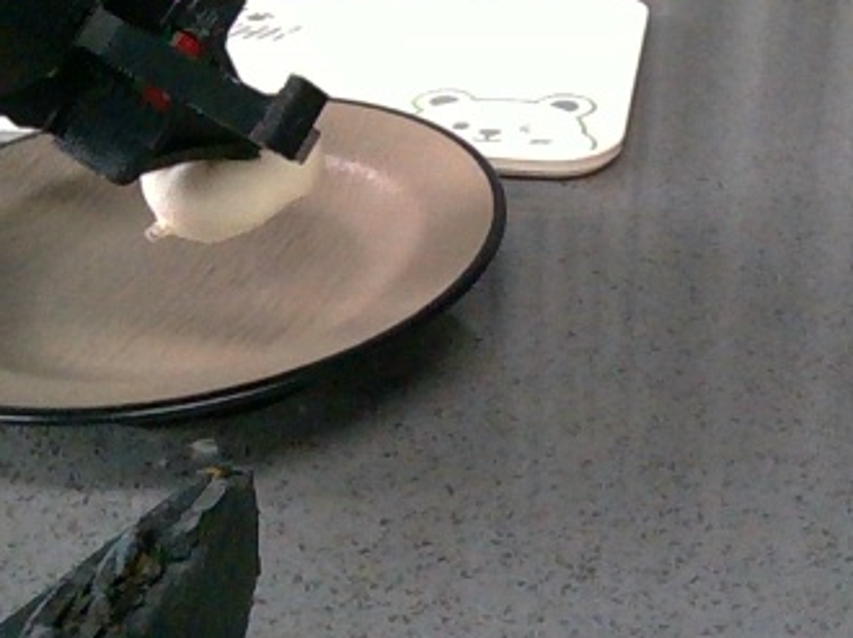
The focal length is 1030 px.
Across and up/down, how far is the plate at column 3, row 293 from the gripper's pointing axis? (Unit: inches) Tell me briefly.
The gripper should go 8.1 inches left and 4.6 inches down.
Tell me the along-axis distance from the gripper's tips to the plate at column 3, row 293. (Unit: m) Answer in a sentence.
Counting only the direction the gripper points, the plate at column 3, row 293 is ahead of the jaw tips by 0.226 metres.
